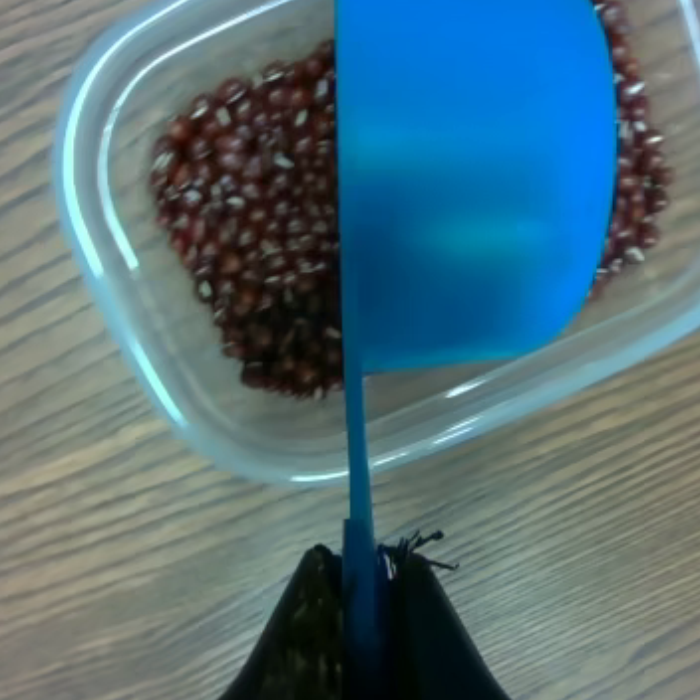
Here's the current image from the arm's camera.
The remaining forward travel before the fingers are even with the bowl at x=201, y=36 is 0.078 metres.
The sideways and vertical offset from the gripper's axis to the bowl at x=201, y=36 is 0.039 metres left and 0.075 metres up.
